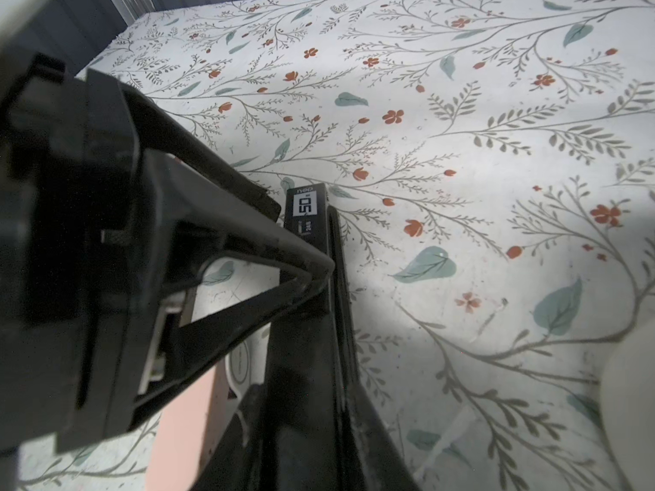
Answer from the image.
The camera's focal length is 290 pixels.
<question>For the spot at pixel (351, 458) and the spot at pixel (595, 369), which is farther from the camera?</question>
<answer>The spot at pixel (595, 369).</answer>
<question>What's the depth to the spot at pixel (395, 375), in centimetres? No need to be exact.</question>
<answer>~14 centimeters.</answer>
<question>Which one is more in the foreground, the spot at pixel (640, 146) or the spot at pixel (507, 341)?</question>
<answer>The spot at pixel (507, 341).</answer>
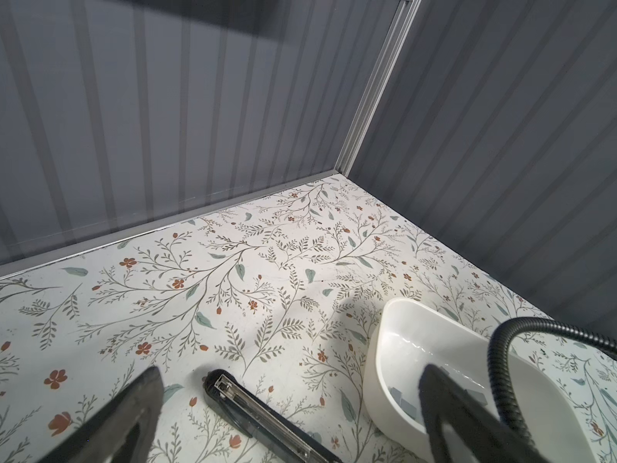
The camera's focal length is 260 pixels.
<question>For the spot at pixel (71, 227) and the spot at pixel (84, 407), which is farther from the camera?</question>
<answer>The spot at pixel (71, 227).</answer>
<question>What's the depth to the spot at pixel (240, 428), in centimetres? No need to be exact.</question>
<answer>~25 centimeters.</answer>
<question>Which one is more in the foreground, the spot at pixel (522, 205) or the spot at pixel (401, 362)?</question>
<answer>The spot at pixel (401, 362).</answer>
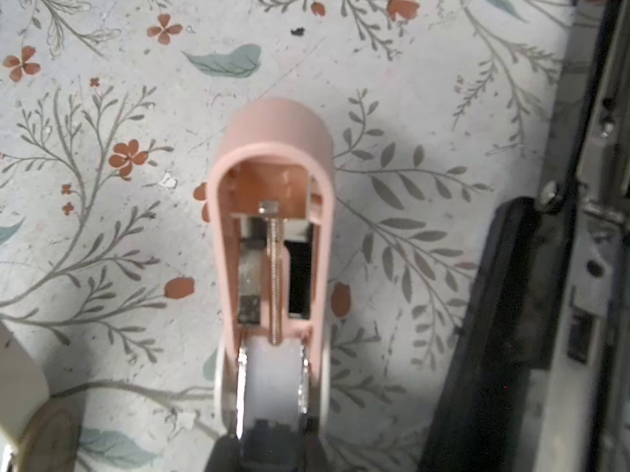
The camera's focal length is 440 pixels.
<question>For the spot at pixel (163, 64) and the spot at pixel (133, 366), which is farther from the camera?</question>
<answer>The spot at pixel (163, 64).</answer>
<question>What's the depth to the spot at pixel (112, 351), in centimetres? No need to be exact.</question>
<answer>~13 centimeters.</answer>
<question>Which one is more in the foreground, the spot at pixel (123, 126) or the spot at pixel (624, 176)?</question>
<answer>The spot at pixel (624, 176).</answer>
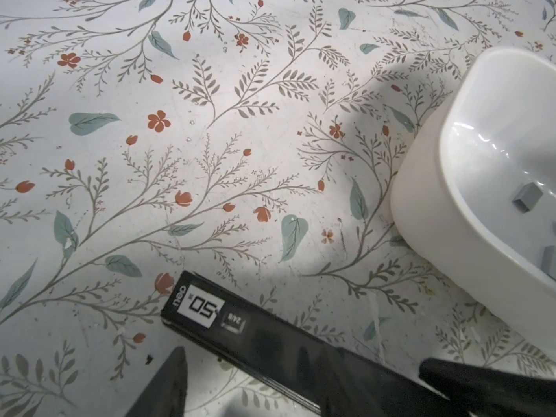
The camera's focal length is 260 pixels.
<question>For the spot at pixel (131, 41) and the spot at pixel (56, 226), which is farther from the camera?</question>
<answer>The spot at pixel (131, 41).</answer>
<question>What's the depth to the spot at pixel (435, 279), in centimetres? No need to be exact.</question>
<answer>~21 centimeters.</answer>
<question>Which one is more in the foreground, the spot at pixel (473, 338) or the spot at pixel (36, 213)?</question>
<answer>The spot at pixel (36, 213).</answer>
